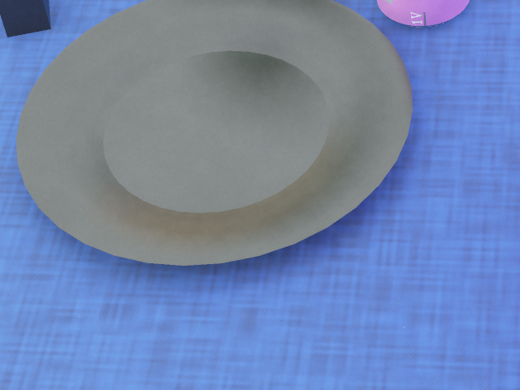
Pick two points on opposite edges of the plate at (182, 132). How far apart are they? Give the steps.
Physical size ~ 25.9 cm
Opposite edges: (17, 132), (408, 132)
Size in pixels = 408 - 17 = 391 px
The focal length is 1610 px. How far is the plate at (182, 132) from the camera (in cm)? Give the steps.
Depth = focal length * physical size / size in pixels = 1610 * 25.9 / 391 = 106.6 cm
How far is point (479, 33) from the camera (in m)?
1.107
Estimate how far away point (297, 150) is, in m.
1.046
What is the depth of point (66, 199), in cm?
102.8
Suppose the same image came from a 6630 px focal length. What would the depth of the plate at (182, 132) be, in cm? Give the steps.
Depth = focal length * physical size / size in pixels = 6630 * 25.9 / 391 = 439.2 cm
